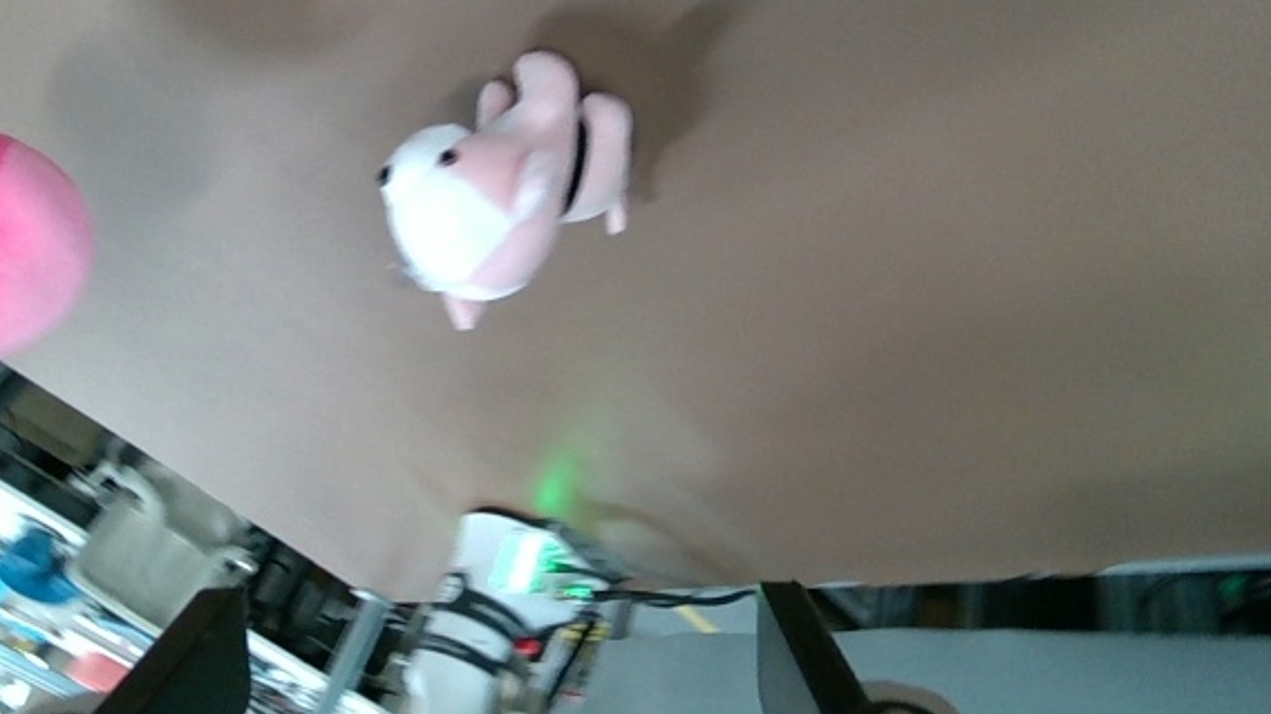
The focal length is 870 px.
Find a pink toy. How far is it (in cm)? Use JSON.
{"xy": [477, 200], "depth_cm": 51.0}
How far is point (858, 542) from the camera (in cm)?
93.0
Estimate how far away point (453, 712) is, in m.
1.093
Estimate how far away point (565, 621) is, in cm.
117.4
